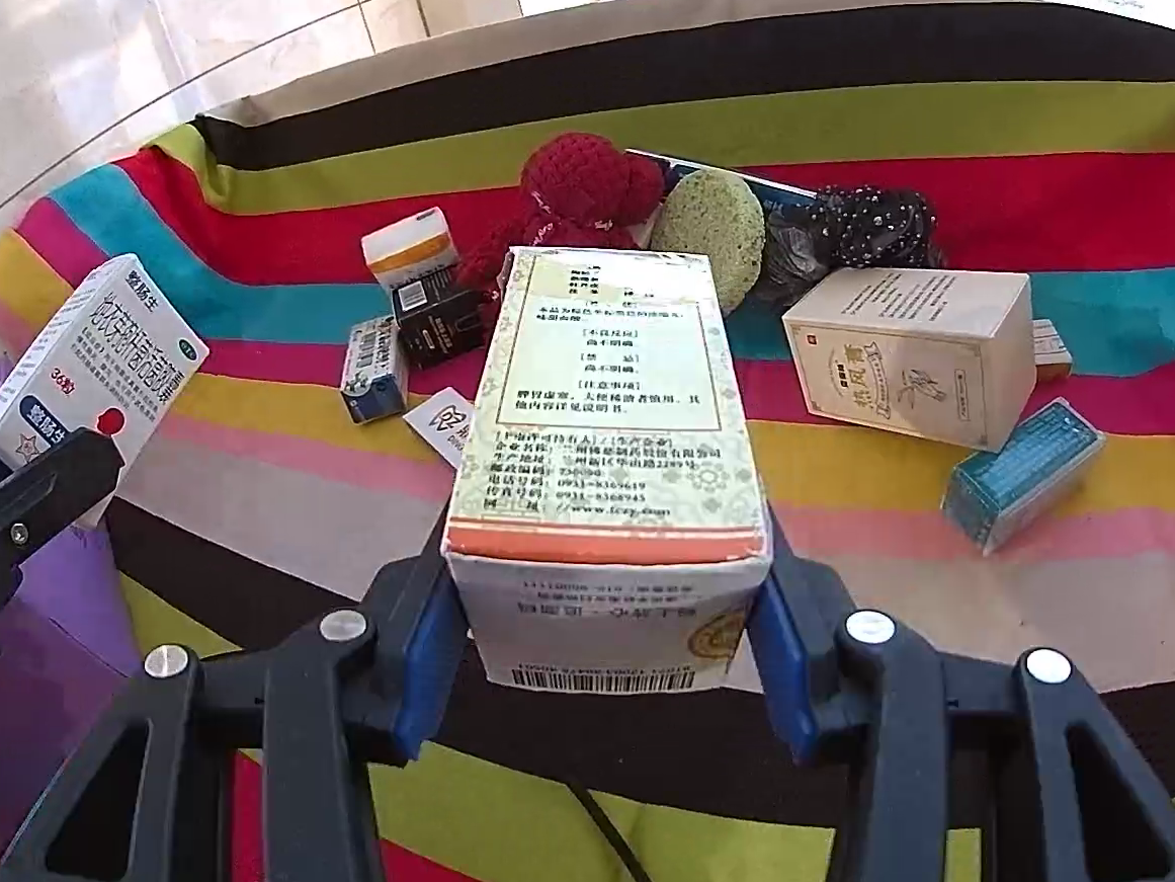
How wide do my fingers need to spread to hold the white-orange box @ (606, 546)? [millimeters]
51 mm
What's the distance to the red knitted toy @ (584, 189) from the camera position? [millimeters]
303 mm
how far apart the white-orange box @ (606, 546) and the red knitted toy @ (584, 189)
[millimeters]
241 mm
